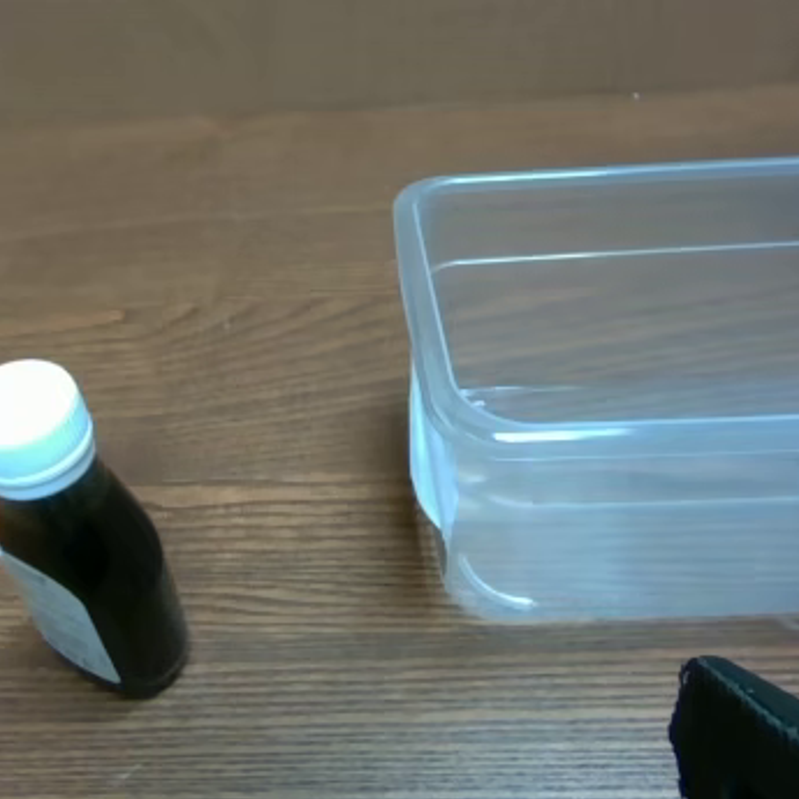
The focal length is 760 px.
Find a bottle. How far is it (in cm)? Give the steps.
Pixel: (75, 540)
Edges: (6, 568), (134, 498)
Apparent size = √((134 - 6)² + (568 - 498)²) = 146 px
Physical size ≈ 3.8 cm
Depth = focal length · physical size / apparent size = 760 · 3.8 / 146 = 19.8 cm
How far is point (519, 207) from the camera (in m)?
0.27
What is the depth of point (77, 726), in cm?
23.3
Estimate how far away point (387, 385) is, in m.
0.34
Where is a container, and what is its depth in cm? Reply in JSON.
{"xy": [698, 452], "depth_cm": 18.4}
